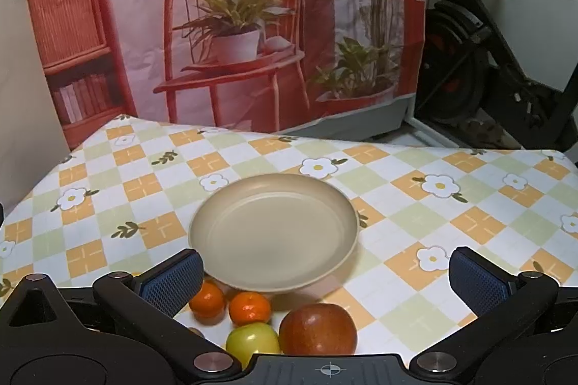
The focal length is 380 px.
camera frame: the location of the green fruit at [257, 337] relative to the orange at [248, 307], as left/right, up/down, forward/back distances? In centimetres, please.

1.4 to the right, 1.2 down, 3.7 back

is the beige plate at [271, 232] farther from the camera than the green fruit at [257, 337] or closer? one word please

farther

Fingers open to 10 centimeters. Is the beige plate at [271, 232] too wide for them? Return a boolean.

True

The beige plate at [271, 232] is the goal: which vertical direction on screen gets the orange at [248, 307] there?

up

